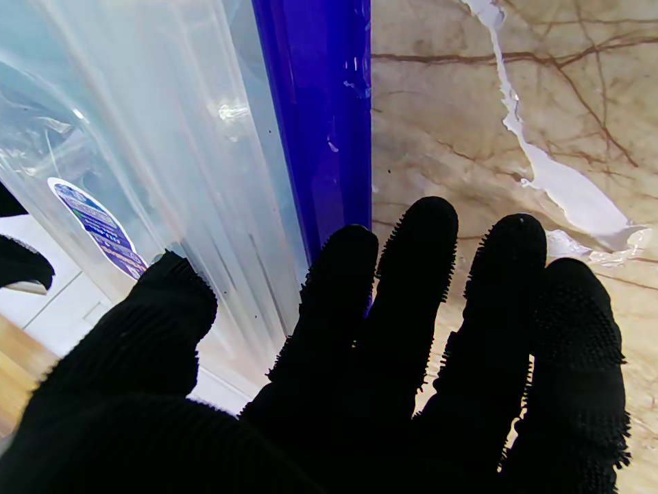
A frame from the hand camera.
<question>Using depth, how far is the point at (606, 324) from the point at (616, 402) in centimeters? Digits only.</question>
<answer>1.8</answer>
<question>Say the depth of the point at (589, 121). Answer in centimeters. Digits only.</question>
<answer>9.4</answer>
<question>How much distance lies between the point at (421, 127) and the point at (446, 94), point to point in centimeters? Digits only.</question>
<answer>1.4</answer>
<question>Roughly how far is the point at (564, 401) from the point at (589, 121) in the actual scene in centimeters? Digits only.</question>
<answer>7.1</answer>
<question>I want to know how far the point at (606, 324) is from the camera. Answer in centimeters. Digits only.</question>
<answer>8.7</answer>
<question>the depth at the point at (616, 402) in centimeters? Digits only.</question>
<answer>8.4</answer>
